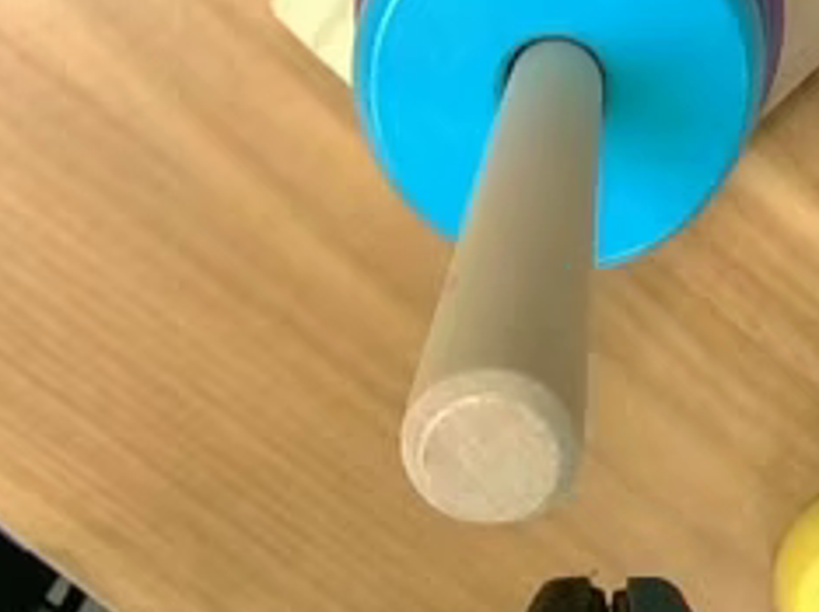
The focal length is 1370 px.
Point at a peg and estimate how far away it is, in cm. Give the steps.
Pixel: (526, 267)
Opposite edges: (445, 275), (588, 291)
Size in the image = sqrt((588 - 445)**2 + (291 - 275)**2) = 144 px
Actual size ~ 1.3 cm
Distance = focal length * actual size / size in the image = 1370 * 1.3 / 144 = 12.4 cm
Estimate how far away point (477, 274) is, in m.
0.124
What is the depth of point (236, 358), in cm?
30.4
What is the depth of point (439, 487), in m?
0.103
